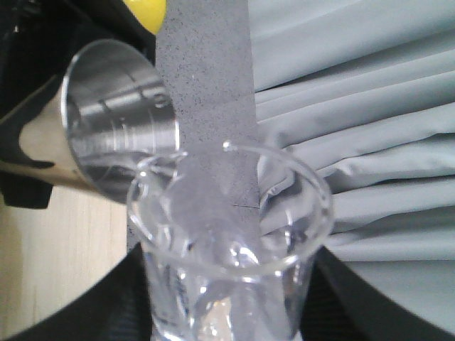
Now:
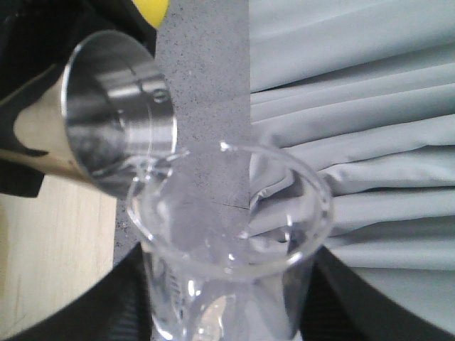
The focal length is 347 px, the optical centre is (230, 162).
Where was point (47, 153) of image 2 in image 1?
[52, 164]
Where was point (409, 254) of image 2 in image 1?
[424, 245]
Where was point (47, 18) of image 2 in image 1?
[44, 35]
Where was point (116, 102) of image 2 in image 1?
[117, 110]
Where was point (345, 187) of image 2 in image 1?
[355, 181]
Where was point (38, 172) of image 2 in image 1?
[45, 185]
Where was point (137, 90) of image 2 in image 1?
[137, 96]
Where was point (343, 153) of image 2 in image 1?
[351, 147]
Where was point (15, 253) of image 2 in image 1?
[29, 264]
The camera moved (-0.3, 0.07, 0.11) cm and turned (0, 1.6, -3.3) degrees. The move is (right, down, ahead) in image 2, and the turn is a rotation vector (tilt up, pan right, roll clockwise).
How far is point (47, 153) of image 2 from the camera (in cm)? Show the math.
Match in image 1: (52, 164)
Lens distortion: small
Corrected for the turn = (52, 164) rotated by (0, -1.6, 3.3) degrees = (40, 153)
Disparity in x = 40 − 47 = -7 px, too small to triangulate
Depth by eye ≈ 9.3 cm
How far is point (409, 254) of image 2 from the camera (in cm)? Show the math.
Match in image 1: (424, 245)
Lens distortion: small
Corrected for the turn = (424, 245) rotated by (0, -1.6, 3.3) degrees = (406, 254)
Disparity in x = 406 − 409 = -3 px, too small to triangulate
Depth by eye ≈ 45.1 cm
